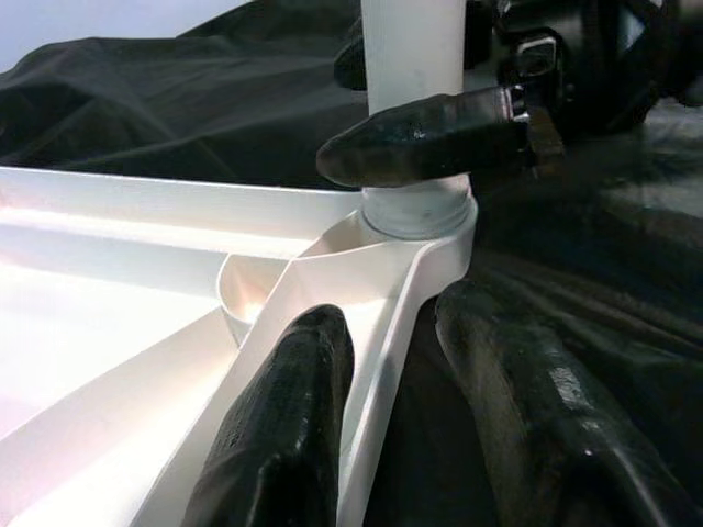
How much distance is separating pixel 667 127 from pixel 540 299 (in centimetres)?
16.4

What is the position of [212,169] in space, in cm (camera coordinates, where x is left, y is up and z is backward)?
(9.3, 6.0, -28.9)

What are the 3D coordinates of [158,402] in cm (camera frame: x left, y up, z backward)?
(7.4, -5.3, -16.5)

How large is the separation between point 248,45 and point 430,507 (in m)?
0.44

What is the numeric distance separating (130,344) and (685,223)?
0.27m

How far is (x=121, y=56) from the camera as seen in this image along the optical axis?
1.467 feet

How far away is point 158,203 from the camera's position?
0.812 ft

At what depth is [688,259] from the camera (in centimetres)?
20.0

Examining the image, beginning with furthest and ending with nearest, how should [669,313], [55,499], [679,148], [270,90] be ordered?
[270,90], [679,148], [669,313], [55,499]

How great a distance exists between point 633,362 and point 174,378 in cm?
17.6

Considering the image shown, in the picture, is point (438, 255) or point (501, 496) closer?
point (501, 496)

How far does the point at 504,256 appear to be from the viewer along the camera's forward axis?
0.708 feet

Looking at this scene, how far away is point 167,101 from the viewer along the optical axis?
375 millimetres

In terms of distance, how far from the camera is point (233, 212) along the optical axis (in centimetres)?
23.3

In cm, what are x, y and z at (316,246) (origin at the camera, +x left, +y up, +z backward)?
(1.6, 0.6, -18.9)

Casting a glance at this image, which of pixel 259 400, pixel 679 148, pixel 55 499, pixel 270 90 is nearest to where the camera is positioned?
pixel 259 400

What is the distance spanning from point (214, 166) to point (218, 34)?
10.73 inches

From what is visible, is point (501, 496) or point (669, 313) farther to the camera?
point (669, 313)

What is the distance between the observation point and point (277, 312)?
0.556ft

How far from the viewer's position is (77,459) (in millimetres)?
151

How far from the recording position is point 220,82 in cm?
39.0

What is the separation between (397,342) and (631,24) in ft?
0.41

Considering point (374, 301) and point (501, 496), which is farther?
point (374, 301)
